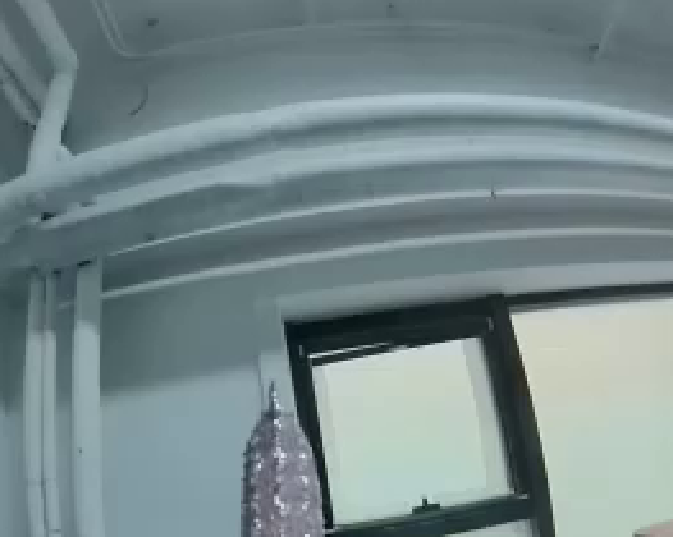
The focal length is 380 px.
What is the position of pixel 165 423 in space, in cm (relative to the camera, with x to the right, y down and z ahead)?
(-57.4, 49.3, 112.4)

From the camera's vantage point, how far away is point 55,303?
3.661 ft

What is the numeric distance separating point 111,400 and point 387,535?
1.16 m

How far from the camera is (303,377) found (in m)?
1.49

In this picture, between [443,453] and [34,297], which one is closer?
[34,297]

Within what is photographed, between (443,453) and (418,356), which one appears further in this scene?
(418,356)

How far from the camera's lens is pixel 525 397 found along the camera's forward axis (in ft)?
4.79

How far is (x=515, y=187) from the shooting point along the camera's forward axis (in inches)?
52.28

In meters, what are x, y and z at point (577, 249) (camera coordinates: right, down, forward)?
(0.983, -0.125, 1.534)

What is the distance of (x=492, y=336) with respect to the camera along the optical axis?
5.283 ft

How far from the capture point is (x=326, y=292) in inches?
55.03

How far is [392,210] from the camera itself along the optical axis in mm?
1478

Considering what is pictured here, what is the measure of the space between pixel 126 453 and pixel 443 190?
53.86 inches

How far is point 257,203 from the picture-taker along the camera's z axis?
3.883ft

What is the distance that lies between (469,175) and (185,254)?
1.02 metres

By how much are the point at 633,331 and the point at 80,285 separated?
243.1 cm

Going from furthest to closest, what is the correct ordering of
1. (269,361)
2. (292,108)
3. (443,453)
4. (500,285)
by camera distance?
(500,285) > (443,453) > (269,361) > (292,108)

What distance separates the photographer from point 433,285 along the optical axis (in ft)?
4.94

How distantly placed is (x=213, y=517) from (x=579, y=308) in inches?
73.66

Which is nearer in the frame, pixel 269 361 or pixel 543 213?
pixel 269 361

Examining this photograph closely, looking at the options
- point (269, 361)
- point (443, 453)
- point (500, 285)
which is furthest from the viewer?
point (500, 285)

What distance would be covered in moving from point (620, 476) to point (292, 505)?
2018 millimetres

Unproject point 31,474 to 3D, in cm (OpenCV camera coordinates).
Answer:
(-91.3, 55.4, 81.5)
